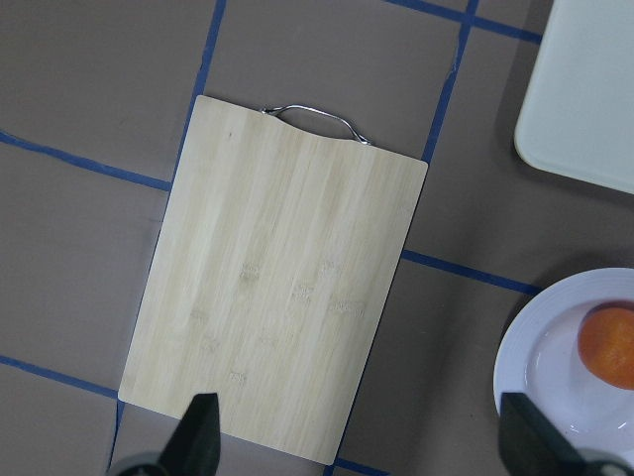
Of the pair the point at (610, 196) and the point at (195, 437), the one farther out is the point at (610, 196).
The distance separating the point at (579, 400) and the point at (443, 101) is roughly 336 millimetres.
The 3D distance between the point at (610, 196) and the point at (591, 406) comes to 216 millimetres.
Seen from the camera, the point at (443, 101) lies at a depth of 454 millimetres.
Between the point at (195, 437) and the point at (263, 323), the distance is 357 millimetres.
